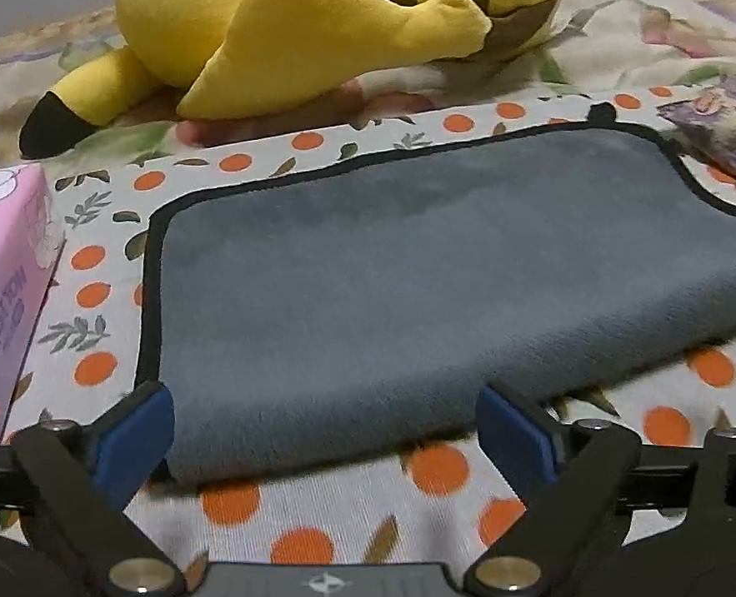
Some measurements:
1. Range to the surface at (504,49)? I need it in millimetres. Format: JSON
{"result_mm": 467}
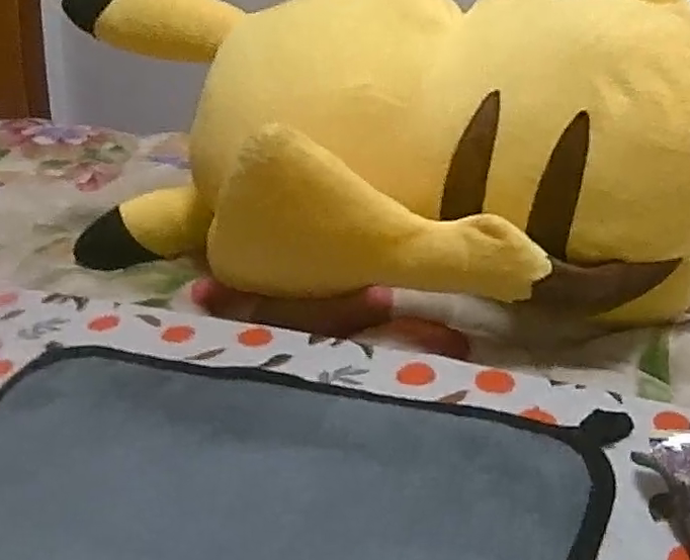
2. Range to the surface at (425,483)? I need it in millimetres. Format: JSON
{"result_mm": 295}
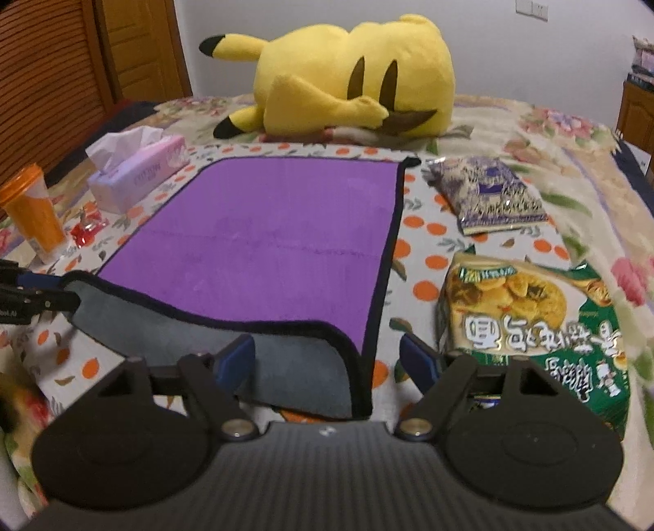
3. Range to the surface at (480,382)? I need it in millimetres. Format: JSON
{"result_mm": 85}
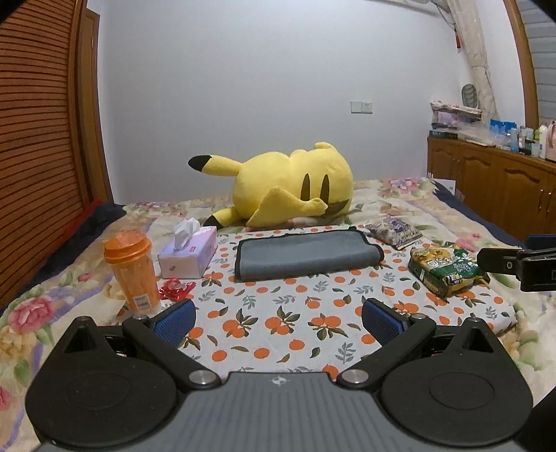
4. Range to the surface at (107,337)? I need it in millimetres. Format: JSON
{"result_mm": 81}
